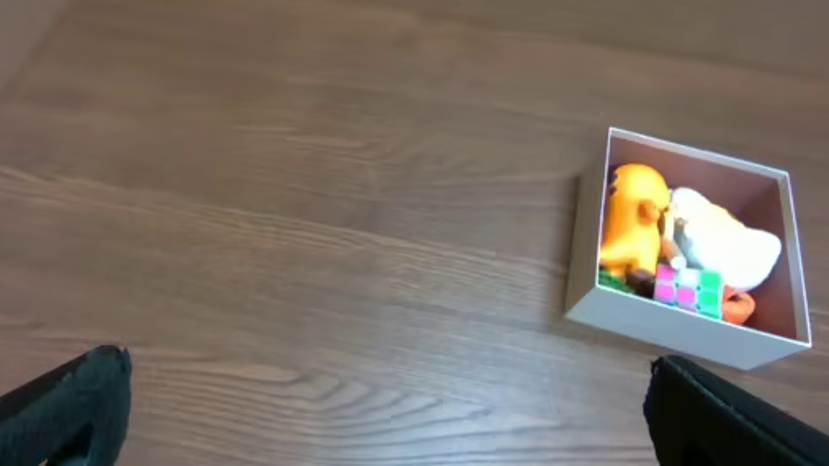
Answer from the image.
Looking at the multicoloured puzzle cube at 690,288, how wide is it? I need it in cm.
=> Around 4 cm
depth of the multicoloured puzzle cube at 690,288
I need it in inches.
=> Around 20 in
